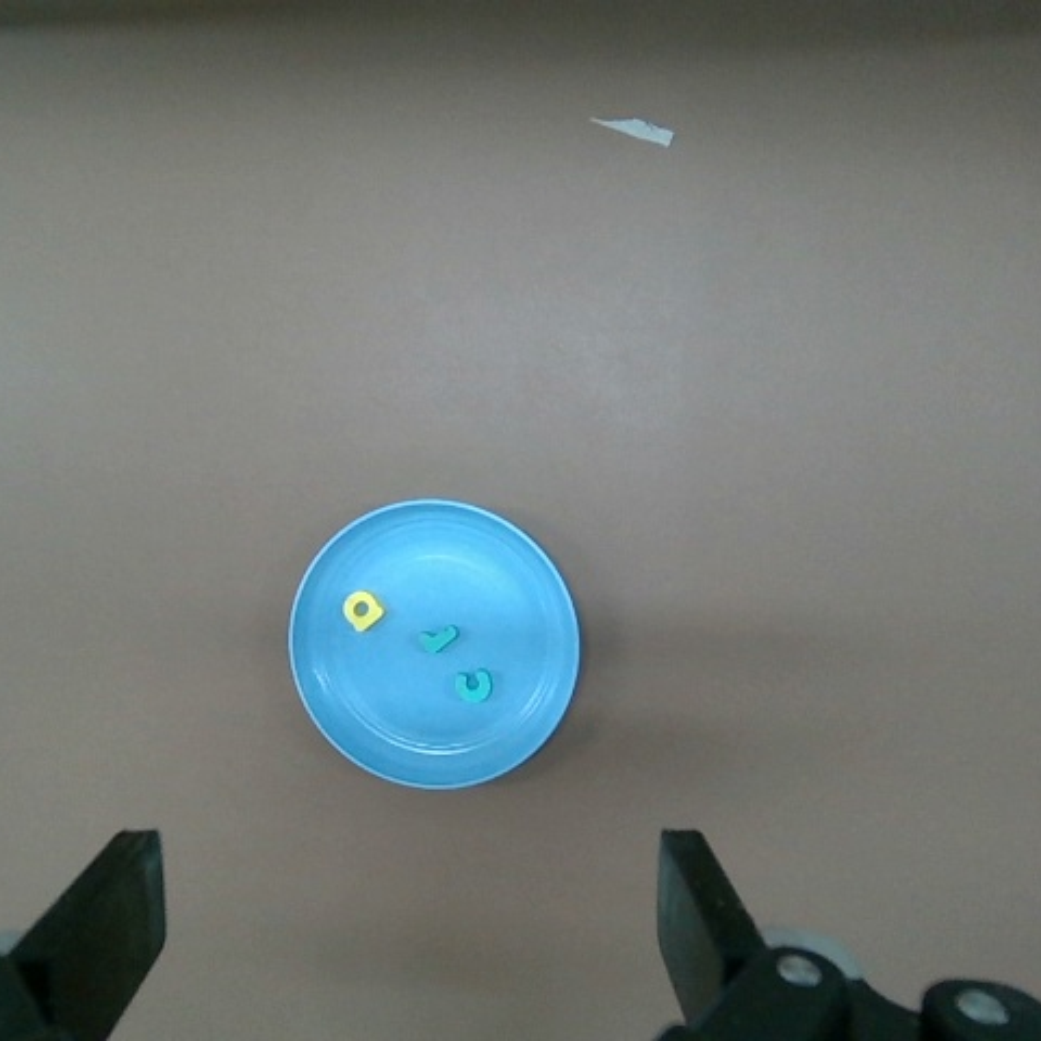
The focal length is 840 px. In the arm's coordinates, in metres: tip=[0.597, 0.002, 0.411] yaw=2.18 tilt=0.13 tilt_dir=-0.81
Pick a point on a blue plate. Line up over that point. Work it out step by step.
Blue plate: at (432, 705)
Going straight down, the gripper lands at: (527, 558)
Gap right in the picture ≈ -0.068 m
Gap up in the picture ≈ -0.106 m
Picture right, in the arm's axes = (cos(yaw), sin(yaw)) = (cos(2.18), sin(2.18)) = (-0.572, 0.820)
Picture up, in the arm's axes = (-sin(yaw), cos(yaw)) = (-0.820, -0.572)
Move = gap right * picture right + gap up * picture up = -0.068 * (-0.572, 0.820) + (-0.106) * (-0.820, -0.572) = (0.126, 0.005) m
New position = tip + move = (0.597, 0.002) + (0.126, 0.005) = (0.723, 0.007) m
Length of the move = sqrt(0.126^2 + 0.005^2) = 0.126 m
Lined up already (within 0.02 m)? 0.126 >= 0.02, so no
